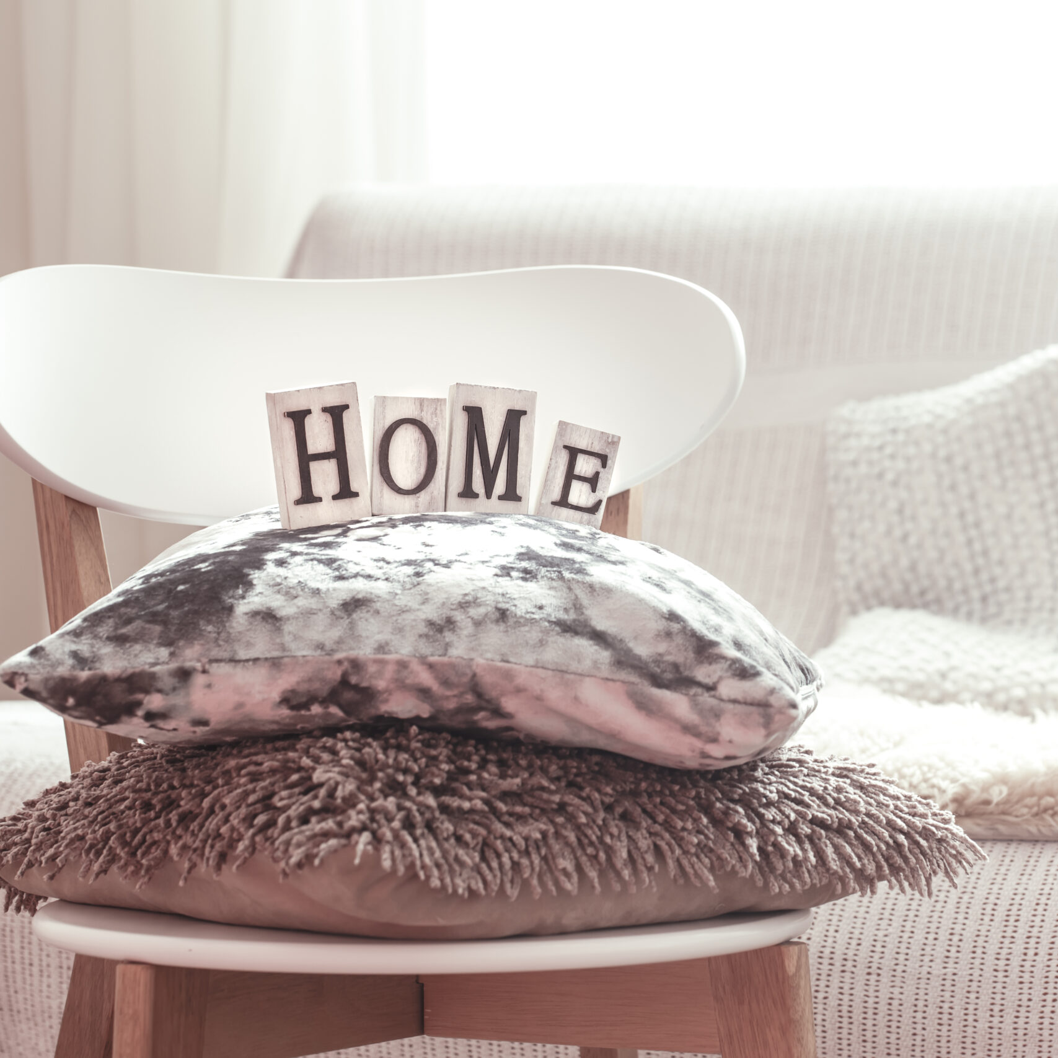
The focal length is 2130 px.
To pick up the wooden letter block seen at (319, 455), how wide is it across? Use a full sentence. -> The wooden letter block seen at (319, 455) is approximately 0.05 metres in width.
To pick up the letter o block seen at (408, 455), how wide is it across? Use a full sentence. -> The letter o block seen at (408, 455) is approximately 0.04 metres in width.
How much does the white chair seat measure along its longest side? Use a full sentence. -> The longest visible dimension of the white chair seat is 0.41 metres.
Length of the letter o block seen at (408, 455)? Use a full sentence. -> The physical length of the letter o block seen at (408, 455) comes to roughly 0.07 metres.
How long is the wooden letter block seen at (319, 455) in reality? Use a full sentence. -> Judging from the image, the wooden letter block seen at (319, 455) is about 0.08 metres long.
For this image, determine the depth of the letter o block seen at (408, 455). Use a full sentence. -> The z-distance from the camera to the letter o block seen at (408, 455) is 1.30 metres.
